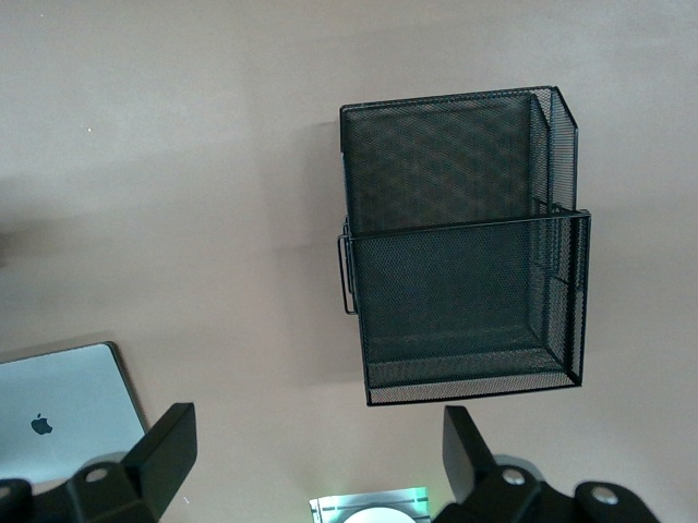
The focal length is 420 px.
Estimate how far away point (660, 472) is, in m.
0.691
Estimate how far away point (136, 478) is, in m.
0.113
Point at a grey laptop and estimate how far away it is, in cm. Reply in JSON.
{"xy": [69, 411], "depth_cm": 64.6}
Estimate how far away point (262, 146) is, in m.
0.552
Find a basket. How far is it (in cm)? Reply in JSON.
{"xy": [464, 240], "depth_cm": 58.1}
